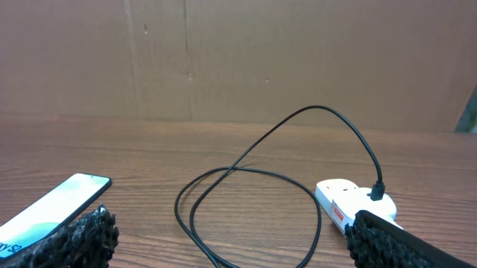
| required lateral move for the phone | left |
